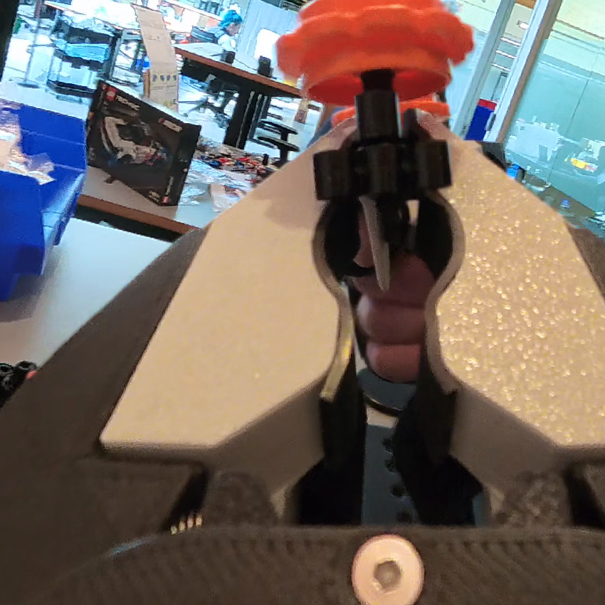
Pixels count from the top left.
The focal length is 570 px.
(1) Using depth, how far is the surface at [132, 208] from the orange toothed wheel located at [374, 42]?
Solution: It's about 166.2 centimetres.
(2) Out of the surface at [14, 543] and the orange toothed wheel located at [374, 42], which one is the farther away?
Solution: The orange toothed wheel located at [374, 42] is the more distant one.
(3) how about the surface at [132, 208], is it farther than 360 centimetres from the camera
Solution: no
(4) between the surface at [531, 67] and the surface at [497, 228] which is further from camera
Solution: The farther one is the surface at [531, 67].
